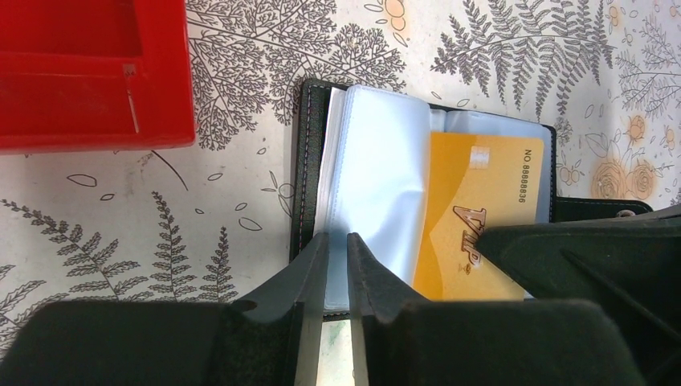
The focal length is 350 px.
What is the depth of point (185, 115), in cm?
9.7
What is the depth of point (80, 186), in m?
0.119
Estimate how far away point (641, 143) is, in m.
0.253
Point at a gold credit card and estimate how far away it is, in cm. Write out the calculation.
Pixel: (486, 166)
Edge pixels: (427, 212), (527, 224)
Size in pixels = sqrt((527 - 427)^2 + (224 - 212)^2) = 101 px
Physical size: about 4.7 cm
Distance = focal length * physical size / size in pixels = 350 * 4.7 / 101 = 16.3 cm
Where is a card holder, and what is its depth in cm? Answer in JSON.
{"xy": [568, 209], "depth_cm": 20.9}
